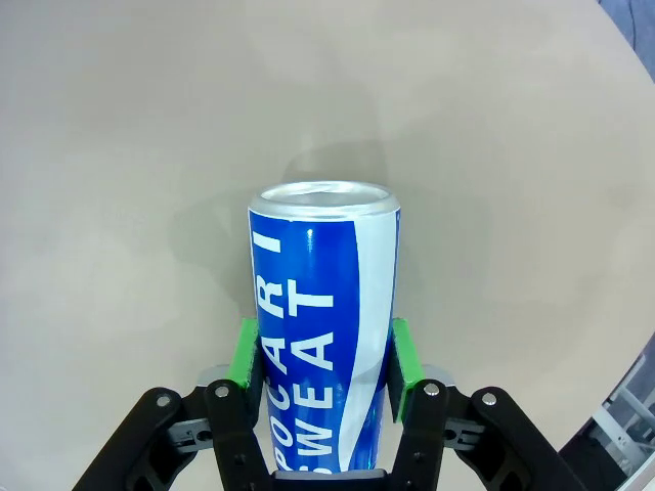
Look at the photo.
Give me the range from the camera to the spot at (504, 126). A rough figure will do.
~15 centimetres
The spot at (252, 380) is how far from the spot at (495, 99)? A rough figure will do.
~16 centimetres
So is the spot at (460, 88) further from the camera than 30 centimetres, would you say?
no
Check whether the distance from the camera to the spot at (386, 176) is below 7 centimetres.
no
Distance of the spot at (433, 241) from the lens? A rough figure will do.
~17 centimetres
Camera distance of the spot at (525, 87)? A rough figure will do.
~15 centimetres
